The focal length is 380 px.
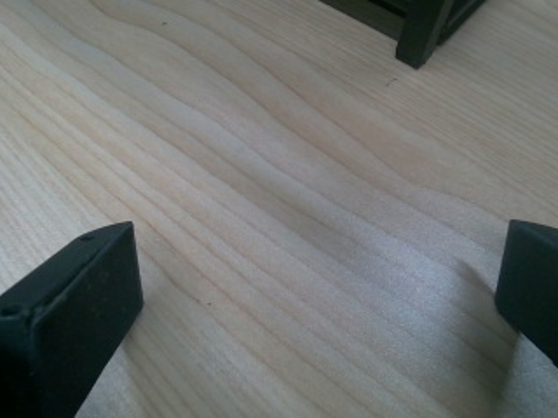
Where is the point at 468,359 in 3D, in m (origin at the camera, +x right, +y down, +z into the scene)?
(0.043, 0.034, 0.085)

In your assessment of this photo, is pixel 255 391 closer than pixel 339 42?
Yes

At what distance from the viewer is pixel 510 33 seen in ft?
0.440

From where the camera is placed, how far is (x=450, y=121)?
11.6cm

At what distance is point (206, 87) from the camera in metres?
0.123

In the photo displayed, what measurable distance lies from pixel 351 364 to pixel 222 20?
0.123 m

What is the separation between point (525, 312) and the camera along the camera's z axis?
7.6cm

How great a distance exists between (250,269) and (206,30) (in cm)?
9.1

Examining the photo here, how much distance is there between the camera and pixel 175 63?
0.421ft

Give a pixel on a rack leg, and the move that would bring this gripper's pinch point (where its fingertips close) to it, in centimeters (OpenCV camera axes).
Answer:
(424, 33), offset (3.6, -6.3, 0.4)

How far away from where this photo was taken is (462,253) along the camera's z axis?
97 millimetres

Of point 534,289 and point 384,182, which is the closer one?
point 534,289

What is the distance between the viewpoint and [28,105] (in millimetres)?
120

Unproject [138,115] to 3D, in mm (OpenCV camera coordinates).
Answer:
(-44, -29, 118)

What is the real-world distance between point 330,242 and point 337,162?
0.025m

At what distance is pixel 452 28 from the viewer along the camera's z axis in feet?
0.429

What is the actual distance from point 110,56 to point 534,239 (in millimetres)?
135
